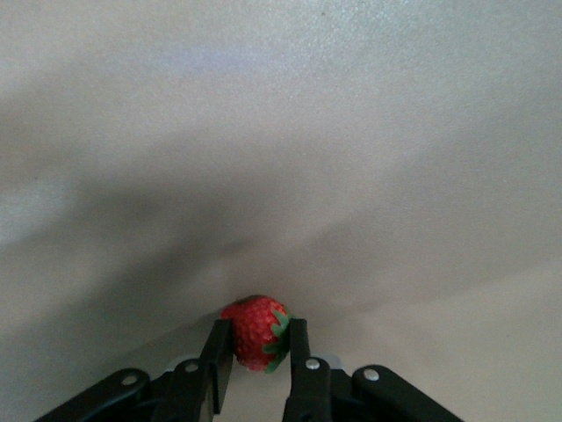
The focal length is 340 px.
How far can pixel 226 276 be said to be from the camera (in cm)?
16.1

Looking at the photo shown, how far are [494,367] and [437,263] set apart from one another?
0.080 m

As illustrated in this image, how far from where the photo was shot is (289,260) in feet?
0.528

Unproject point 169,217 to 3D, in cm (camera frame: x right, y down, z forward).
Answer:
(-5.1, 0.2, 15.1)

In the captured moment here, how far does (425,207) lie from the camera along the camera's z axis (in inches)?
6.18

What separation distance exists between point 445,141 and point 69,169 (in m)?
0.161

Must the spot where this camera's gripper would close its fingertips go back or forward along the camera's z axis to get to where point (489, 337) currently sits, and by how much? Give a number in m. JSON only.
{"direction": "forward", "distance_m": 0.020}

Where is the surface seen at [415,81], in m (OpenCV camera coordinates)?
(0.055, -0.054, 0.139)

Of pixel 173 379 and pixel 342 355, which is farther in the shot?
pixel 342 355

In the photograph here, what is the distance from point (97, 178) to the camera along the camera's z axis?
0.143 meters

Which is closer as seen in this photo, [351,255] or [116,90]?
[116,90]

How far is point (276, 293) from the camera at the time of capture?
0.166m

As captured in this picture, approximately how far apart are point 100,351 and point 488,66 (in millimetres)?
223

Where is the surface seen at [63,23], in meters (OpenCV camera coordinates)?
(-0.081, -0.070, 0.125)

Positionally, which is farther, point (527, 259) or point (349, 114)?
point (527, 259)

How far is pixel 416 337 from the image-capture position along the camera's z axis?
180 millimetres

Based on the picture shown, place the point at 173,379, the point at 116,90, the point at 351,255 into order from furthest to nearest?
the point at 351,255
the point at 116,90
the point at 173,379

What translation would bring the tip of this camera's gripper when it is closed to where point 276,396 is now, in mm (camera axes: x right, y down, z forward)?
(7, 42, 23)

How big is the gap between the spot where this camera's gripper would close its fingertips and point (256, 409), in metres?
0.057

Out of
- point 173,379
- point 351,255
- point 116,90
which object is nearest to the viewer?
point 173,379

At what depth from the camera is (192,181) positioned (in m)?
0.146

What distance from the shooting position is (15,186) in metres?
0.142

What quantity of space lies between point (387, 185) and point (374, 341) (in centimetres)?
8.5

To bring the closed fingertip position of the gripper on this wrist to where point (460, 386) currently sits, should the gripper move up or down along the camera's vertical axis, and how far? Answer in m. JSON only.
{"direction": "down", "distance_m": 0.040}

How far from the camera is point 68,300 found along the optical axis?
16.0cm

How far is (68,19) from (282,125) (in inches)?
3.46

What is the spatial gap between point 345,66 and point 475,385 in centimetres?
18.9
